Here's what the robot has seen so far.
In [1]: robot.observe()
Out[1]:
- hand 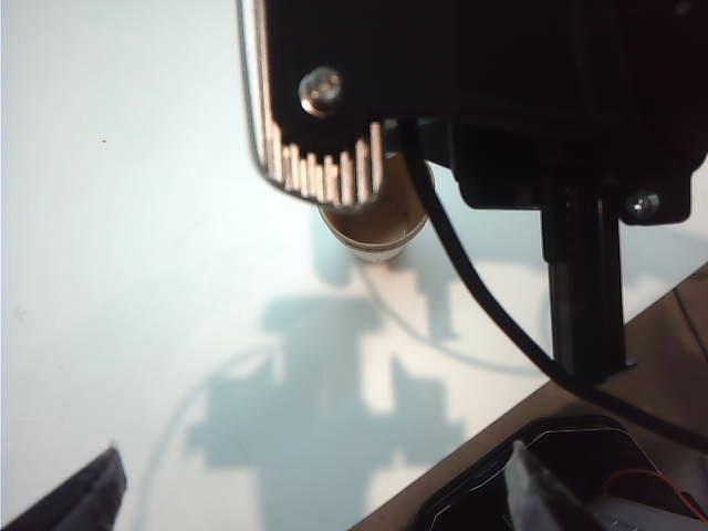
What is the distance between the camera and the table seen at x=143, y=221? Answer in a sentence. The table seen at x=143, y=221 lies at roughly 42.4 cm from the camera.
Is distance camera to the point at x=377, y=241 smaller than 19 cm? no
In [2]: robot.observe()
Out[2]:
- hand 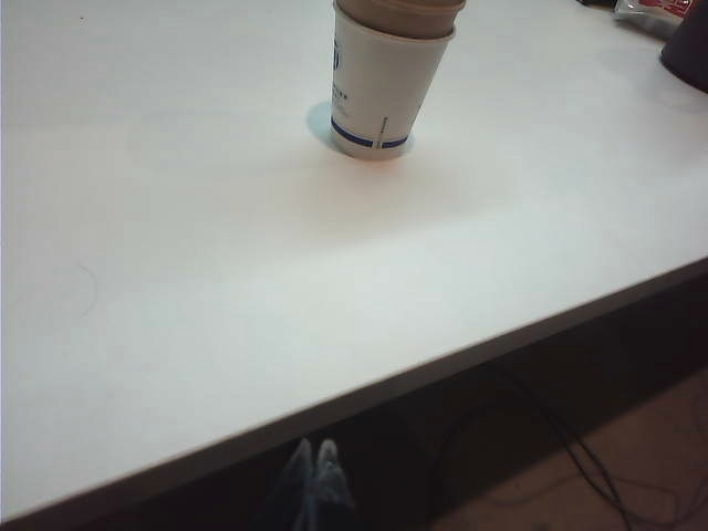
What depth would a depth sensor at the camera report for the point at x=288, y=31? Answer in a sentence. In this image, the depth of the point at x=288, y=31 is roughly 45.9 cm.
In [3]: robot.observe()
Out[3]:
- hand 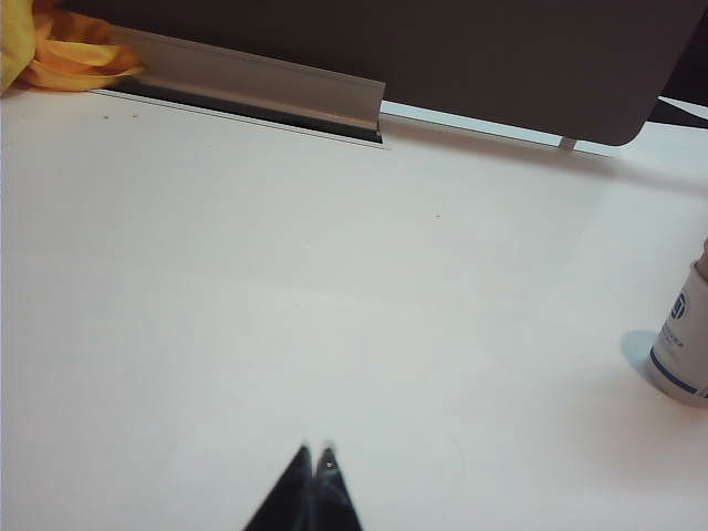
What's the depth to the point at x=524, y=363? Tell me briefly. The point at x=524, y=363 is at a depth of 34.3 cm.
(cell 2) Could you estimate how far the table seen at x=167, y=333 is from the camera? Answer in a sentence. From where the picture was taken, the table seen at x=167, y=333 is about 21.1 cm away.
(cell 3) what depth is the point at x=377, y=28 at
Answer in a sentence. The point at x=377, y=28 lies at roughly 68.0 cm from the camera.
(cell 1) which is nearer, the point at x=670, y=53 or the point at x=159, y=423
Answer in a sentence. Comparing how far the point at x=670, y=53 and the point at x=159, y=423 are from the camera, the nearer is the point at x=670, y=53.
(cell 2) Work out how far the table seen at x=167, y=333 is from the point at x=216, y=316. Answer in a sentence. The direct distance between the table seen at x=167, y=333 and the point at x=216, y=316 works out to 2.1 cm.
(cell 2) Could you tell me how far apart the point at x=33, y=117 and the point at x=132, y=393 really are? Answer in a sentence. The estimated distance from the point at x=132, y=393 to the point at x=33, y=117 is 20.3 cm.
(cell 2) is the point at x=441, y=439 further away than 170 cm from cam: no
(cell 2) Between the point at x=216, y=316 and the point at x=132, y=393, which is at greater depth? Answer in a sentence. Between the point at x=216, y=316 and the point at x=132, y=393, the one lying at greater depth is the point at x=216, y=316.
